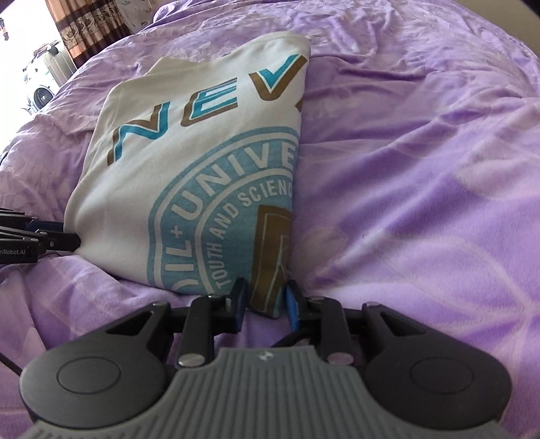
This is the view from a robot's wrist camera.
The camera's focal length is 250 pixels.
estimated depth of pixel 185,184 ... 5.8 inches.
distance camera to the round light-blue emblem located at 229,209 ... 5.4 inches.
pixel 291,69 to the round light-blue emblem located at 229,209 straight line ... 5.9 inches.
pixel 319,177 ↔ pixel 184,197 distance ... 3.4 inches.
farthest of pixel 291,69 and pixel 207,31 ... Pixel 207,31.
how much farther pixel 319,177 is than pixel 219,370 ... 4.2 inches.
camera depth of pixel 131,106 ... 9.6 inches.
